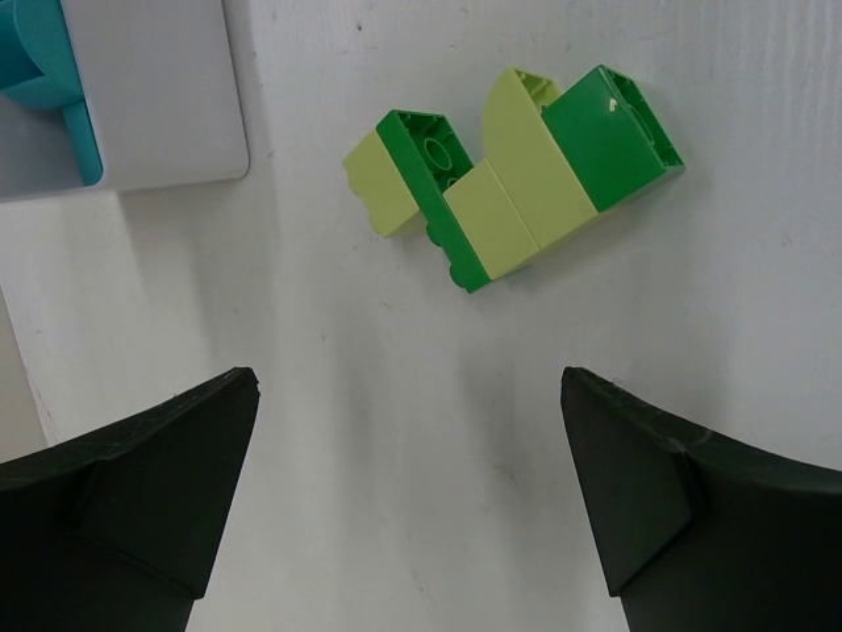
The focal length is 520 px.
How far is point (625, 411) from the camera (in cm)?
10.6
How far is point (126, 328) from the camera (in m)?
0.37
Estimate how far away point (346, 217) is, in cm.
22.6
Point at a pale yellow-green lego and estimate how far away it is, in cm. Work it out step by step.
Location: (490, 220)
Opposite edges: (463, 176), (516, 267)
Size in pixels = √((516 - 463)² + (267 - 176)²) = 105 px
Real size ≈ 3.1 cm
Depth = focal length · real size / size in pixels = 520 · 3.1 / 105 = 15.4 cm
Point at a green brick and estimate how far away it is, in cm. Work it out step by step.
Location: (603, 125)
Opposite edges: (578, 83), (642, 190)
Size in pixels = √((642 - 578)² + (190 - 83)²) = 125 px
Real size ≈ 3.2 cm
Depth = focal length · real size / size in pixels = 520 · 3.2 / 125 = 13.3 cm
